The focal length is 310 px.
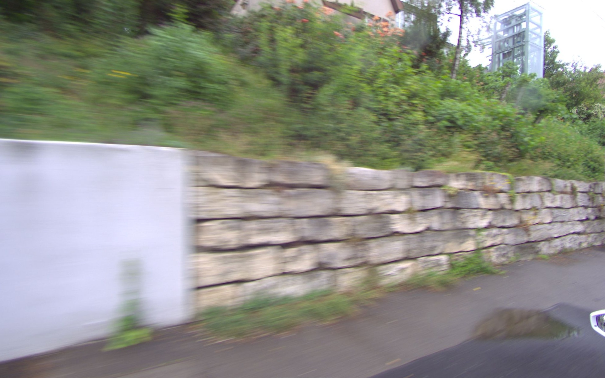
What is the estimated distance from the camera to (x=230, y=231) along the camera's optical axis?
3202mm

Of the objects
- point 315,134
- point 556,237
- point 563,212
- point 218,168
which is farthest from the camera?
point 563,212

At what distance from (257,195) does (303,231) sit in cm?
73

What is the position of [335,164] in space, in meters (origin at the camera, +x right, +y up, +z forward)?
(0.41, 0.34, 4.13)

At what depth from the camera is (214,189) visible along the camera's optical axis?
317 centimetres

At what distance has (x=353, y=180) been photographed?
4.36 metres

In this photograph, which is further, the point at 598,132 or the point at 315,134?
the point at 598,132

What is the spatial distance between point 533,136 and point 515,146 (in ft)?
5.37

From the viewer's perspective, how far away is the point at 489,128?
7.62 metres

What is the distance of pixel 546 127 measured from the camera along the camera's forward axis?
1019 centimetres

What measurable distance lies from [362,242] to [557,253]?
203 inches

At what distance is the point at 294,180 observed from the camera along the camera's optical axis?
12.7 feet

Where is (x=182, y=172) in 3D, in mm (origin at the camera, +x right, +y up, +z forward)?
(-1168, 171, 2959)

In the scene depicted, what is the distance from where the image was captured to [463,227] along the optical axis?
17.9 ft

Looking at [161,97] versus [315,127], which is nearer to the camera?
[161,97]

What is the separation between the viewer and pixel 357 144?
535 centimetres

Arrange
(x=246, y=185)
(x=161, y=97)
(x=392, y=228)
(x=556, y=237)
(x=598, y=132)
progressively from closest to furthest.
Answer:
(x=246, y=185), (x=161, y=97), (x=392, y=228), (x=556, y=237), (x=598, y=132)

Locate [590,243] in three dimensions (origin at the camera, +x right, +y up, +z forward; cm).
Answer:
(716, -126, 777)

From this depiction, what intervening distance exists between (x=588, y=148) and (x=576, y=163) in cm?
111

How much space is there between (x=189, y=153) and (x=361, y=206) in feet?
7.96

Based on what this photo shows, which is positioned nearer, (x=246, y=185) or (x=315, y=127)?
(x=246, y=185)

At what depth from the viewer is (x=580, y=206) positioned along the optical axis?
8116 millimetres

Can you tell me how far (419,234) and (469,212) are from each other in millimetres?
1428
